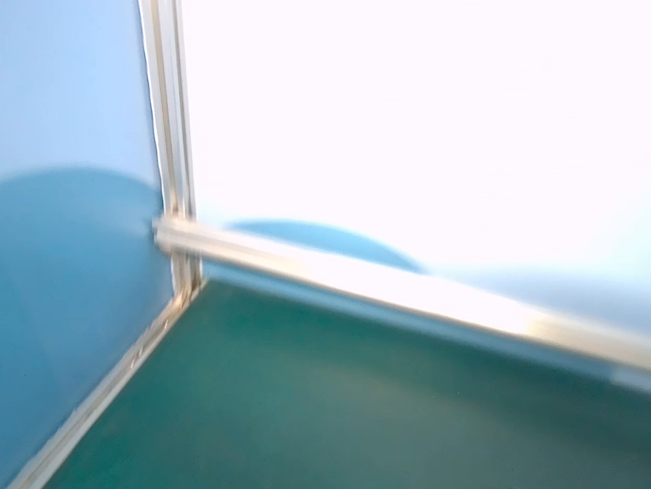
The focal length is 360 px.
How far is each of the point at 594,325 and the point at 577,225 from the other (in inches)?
4.65

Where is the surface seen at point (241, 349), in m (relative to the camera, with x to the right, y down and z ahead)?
(-0.105, 0.124, 0.430)

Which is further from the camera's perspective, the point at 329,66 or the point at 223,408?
the point at 329,66

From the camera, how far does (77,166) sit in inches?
14.21

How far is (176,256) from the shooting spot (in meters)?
0.49

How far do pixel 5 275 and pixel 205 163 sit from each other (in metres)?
0.24

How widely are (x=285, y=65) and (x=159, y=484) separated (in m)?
0.40

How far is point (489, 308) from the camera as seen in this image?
0.44 metres

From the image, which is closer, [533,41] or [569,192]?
[533,41]

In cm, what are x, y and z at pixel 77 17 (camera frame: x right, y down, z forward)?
(-21.6, -18.0, 34.2)

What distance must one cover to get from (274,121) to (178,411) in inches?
12.42

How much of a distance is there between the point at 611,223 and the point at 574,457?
244mm

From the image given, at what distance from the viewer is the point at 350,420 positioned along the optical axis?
0.37 m

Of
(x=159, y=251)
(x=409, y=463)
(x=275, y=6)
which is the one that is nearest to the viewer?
(x=409, y=463)

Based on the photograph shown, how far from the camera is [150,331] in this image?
44.0 cm

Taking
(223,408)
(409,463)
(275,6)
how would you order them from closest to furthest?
1. (409,463)
2. (223,408)
3. (275,6)

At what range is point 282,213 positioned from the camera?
0.48m

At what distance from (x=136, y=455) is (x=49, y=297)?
166 millimetres

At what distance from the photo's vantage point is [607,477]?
355mm

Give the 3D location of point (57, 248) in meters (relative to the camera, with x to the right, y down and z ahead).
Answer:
(-0.260, 0.005, 0.347)

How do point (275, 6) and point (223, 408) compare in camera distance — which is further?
point (275, 6)

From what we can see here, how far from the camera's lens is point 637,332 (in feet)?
1.51

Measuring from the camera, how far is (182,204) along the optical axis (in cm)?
49.2
